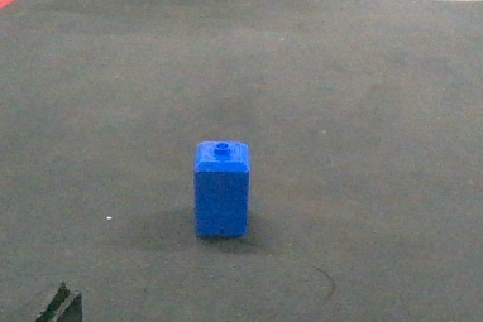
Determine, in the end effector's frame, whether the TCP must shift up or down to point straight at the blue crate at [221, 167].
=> Down
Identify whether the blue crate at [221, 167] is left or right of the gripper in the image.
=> Left
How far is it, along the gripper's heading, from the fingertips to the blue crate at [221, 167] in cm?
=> About 28.6 cm
